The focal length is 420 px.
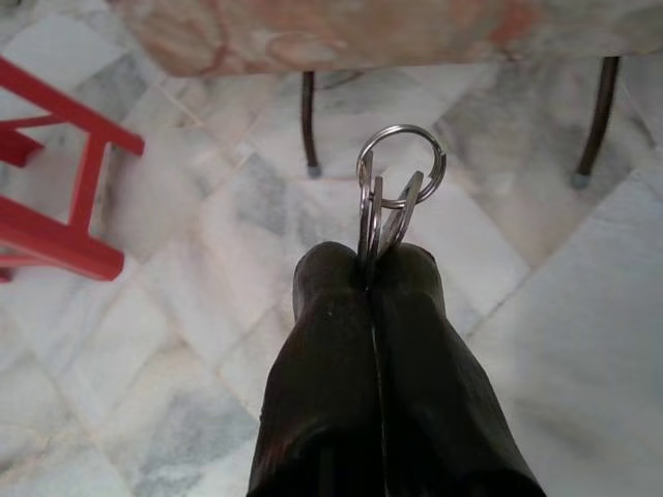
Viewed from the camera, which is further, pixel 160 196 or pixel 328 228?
pixel 160 196

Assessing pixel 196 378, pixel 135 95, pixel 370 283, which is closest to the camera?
pixel 370 283

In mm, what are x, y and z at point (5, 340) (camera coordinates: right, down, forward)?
(-703, 196, 892)

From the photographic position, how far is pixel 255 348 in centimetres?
76.1

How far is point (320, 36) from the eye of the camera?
543 mm

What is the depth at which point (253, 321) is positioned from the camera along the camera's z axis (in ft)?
2.547

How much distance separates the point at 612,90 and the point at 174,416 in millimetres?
883

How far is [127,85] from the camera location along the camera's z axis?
1008 mm

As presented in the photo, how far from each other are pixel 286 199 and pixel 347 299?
0.770 metres

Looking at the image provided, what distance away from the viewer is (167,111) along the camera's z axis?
0.958 m

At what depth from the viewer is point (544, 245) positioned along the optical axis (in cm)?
70.3

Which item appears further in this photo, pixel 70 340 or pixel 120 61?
pixel 120 61

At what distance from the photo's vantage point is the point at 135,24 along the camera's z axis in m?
0.575

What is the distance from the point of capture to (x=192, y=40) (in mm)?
591

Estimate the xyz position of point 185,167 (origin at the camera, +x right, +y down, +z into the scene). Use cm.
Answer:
(-32.1, -17.4, 90.4)

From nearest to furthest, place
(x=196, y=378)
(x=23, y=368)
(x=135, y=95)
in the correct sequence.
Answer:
(x=196, y=378) < (x=23, y=368) < (x=135, y=95)

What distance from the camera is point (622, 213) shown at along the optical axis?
27.28 inches

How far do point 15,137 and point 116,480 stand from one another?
0.773 meters

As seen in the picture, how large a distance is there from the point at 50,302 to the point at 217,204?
42.1cm

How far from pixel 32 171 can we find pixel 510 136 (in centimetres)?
107.4

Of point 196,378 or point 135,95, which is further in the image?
point 135,95

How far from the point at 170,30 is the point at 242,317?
48.0 centimetres

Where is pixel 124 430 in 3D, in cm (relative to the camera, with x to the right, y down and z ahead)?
(-39.2, 33.9, 77.9)
